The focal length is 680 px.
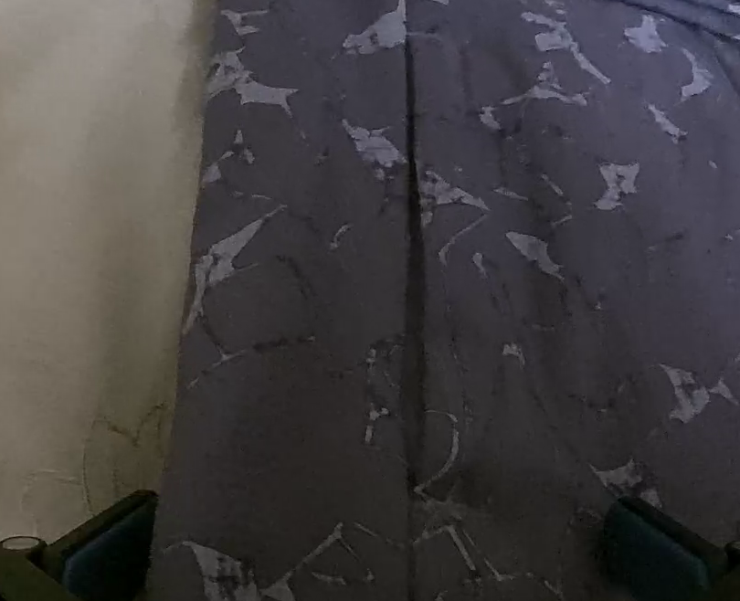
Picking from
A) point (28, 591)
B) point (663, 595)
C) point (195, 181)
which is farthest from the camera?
point (195, 181)

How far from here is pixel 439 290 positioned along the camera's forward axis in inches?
6.37

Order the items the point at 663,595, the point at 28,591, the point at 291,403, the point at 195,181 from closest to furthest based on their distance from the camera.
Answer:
the point at 28,591
the point at 663,595
the point at 291,403
the point at 195,181

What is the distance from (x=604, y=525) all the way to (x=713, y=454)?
0.137 ft

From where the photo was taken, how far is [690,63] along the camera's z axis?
0.844 ft

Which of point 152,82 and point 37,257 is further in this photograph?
point 152,82

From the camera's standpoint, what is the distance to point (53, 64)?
0.606ft

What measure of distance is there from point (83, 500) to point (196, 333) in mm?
44

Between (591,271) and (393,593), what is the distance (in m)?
0.10

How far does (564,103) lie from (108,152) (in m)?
0.14

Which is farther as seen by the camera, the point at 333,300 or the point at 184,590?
the point at 333,300

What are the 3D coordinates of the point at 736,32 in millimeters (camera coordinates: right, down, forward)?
(185, -141, 294)

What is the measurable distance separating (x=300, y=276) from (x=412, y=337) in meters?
0.03

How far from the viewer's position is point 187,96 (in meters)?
0.19

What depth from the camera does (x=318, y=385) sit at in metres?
0.14

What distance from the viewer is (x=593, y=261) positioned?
17.8 centimetres

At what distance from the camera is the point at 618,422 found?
0.15 m

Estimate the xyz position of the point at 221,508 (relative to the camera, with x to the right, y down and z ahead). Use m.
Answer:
(-0.029, 0.039, 0.124)

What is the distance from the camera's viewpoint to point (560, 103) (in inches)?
8.39

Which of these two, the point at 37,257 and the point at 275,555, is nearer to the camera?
the point at 275,555

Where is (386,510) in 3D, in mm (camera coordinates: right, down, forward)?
(3, 42, 132)

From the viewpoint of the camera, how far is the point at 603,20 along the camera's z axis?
0.847ft
